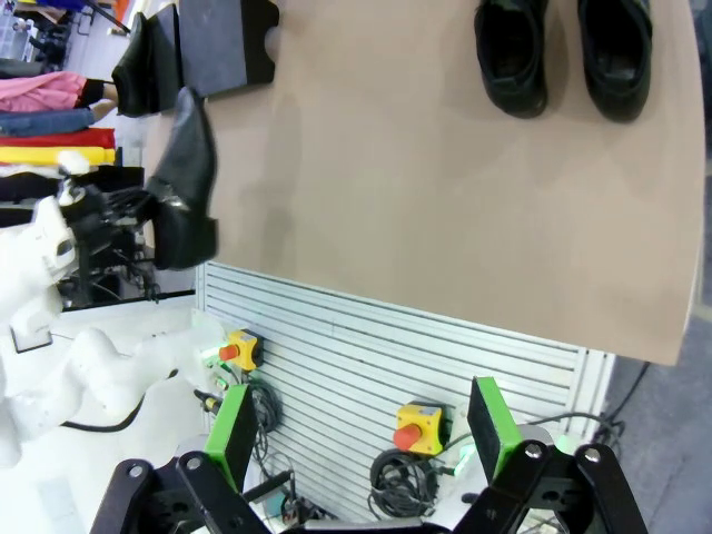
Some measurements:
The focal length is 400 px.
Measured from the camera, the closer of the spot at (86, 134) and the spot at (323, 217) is the spot at (323, 217).
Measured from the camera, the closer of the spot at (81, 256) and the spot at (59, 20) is the spot at (81, 256).
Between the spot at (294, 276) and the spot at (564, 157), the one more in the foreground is the spot at (564, 157).
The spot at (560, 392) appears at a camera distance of 564 mm.
